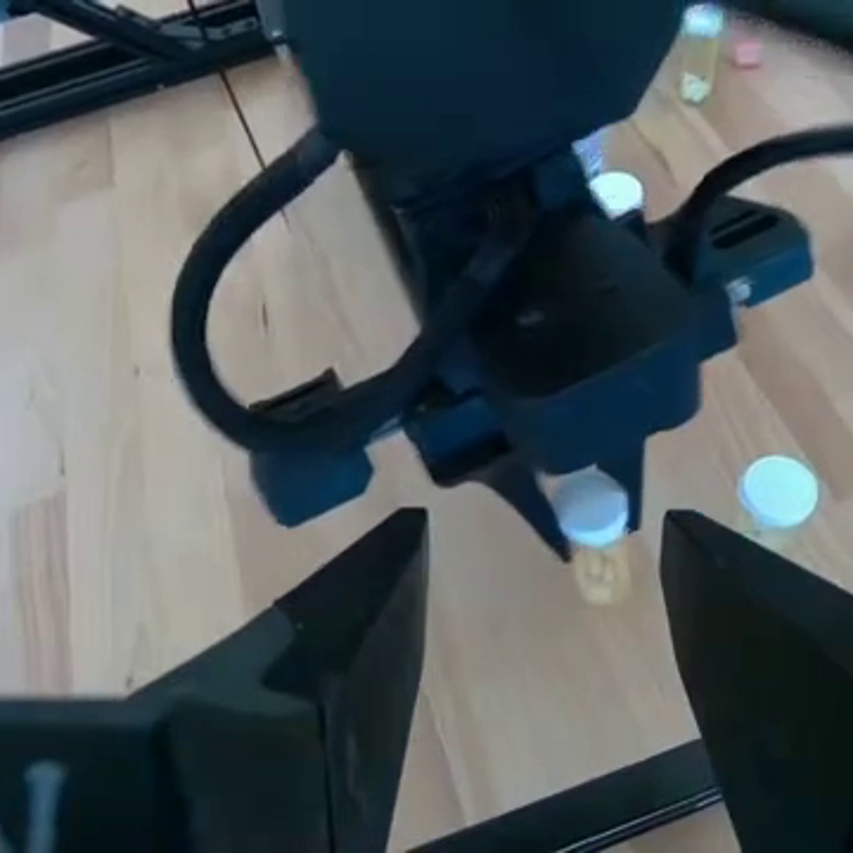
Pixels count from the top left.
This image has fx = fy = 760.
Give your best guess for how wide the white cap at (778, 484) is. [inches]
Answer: 1.1 in
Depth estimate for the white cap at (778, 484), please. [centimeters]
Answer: 28.3 cm
